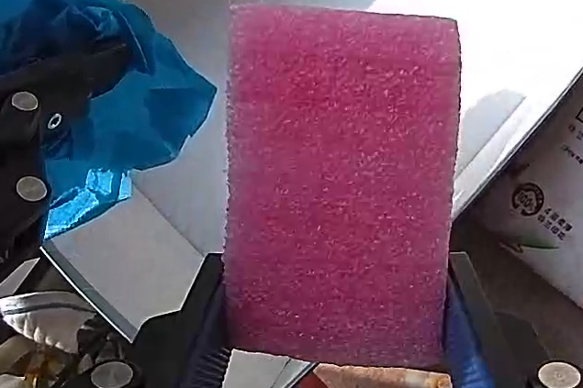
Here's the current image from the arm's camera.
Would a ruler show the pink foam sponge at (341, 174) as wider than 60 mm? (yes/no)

no

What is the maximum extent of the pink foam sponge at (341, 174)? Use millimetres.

69 mm

